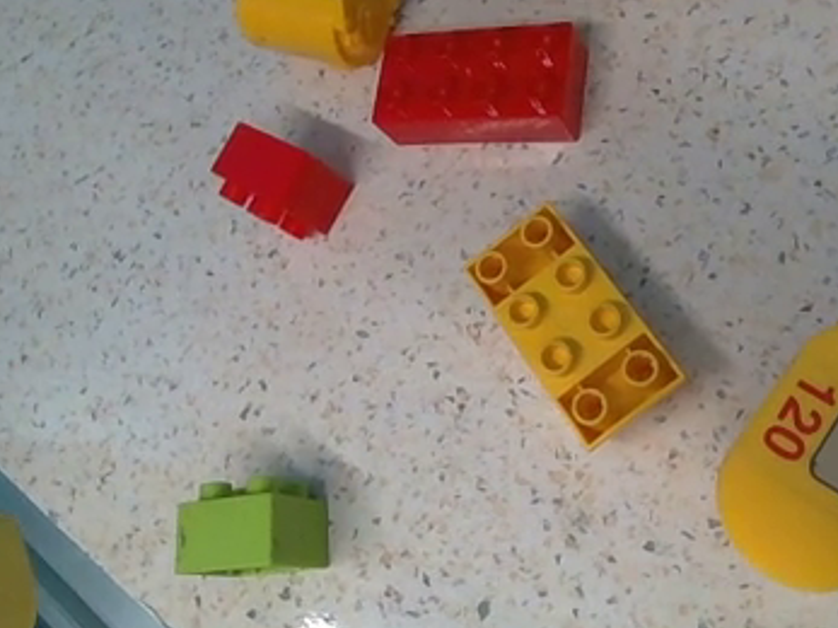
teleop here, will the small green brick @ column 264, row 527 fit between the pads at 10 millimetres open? No
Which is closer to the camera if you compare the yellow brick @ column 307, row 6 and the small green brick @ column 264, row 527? The small green brick
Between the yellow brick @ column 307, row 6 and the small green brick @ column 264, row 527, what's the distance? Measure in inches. 6.4 inches
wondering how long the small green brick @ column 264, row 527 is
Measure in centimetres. 4.2 centimetres
